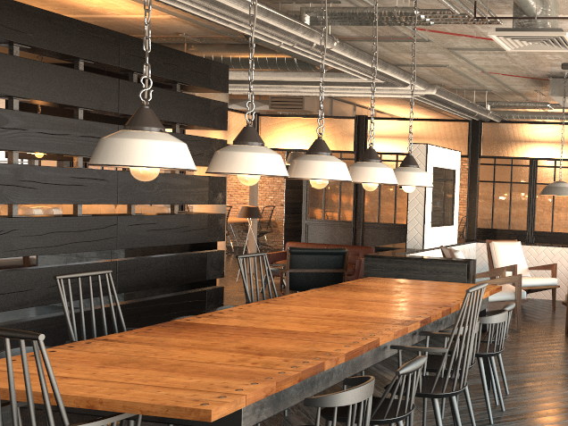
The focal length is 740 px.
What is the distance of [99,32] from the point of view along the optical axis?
23.0 ft

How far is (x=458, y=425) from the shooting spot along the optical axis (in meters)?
4.07

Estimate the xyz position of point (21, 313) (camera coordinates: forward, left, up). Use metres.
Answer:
(6.56, 1.83, -0.77)

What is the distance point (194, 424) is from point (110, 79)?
473cm

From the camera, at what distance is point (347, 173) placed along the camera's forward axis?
4.24 meters

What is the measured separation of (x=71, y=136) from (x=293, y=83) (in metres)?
3.09

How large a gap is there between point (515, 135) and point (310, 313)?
796cm

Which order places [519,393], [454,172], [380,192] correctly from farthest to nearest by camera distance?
[380,192] > [454,172] > [519,393]

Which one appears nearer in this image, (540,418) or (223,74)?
(540,418)

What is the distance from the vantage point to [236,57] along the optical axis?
865 centimetres

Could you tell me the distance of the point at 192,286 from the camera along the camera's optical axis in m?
8.23

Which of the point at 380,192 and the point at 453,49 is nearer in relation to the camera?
the point at 453,49

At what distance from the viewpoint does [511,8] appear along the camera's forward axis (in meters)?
6.09

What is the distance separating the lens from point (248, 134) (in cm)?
368

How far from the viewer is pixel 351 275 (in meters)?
11.6

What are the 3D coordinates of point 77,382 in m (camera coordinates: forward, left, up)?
(3.01, 0.68, -0.60)

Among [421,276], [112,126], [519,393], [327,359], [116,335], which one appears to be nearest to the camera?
[327,359]

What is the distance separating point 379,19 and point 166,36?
11.8ft

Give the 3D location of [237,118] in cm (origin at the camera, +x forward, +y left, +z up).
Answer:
(1330, 69, 154)

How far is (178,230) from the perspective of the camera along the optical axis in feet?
26.0

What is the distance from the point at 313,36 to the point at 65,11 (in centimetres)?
307

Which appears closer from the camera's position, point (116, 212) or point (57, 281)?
point (57, 281)

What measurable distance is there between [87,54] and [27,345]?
7.58ft
